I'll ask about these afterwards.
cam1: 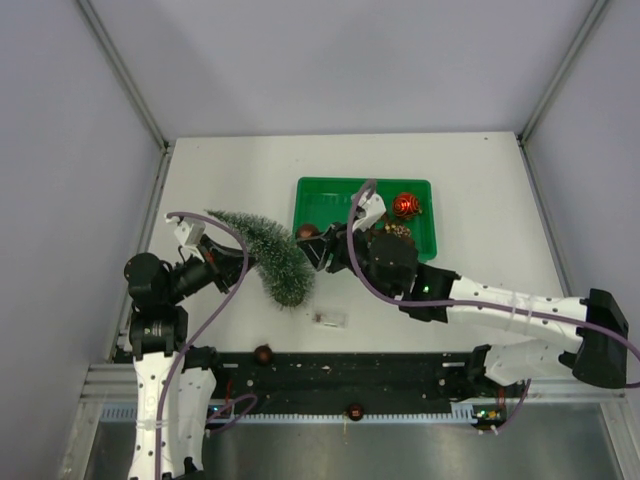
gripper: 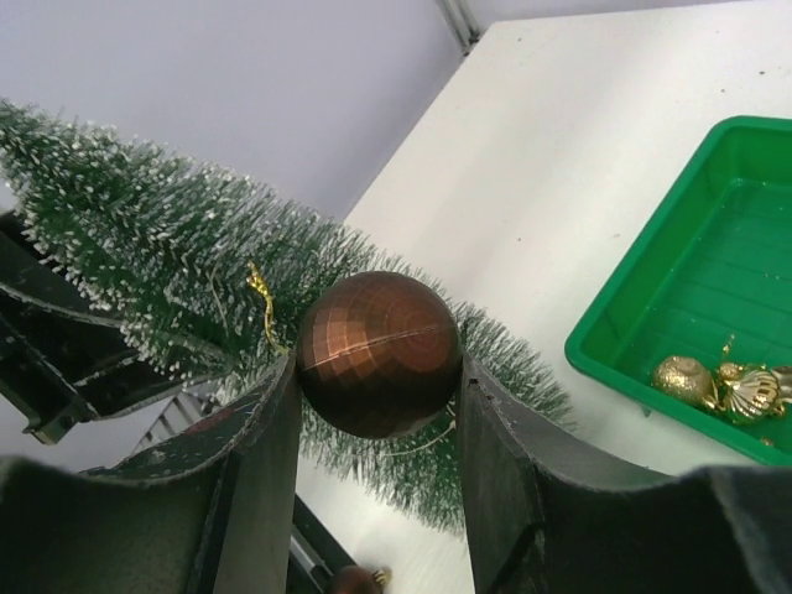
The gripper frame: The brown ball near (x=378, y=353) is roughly 5 centimeters across.
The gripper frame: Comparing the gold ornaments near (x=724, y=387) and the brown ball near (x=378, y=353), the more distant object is the gold ornaments.
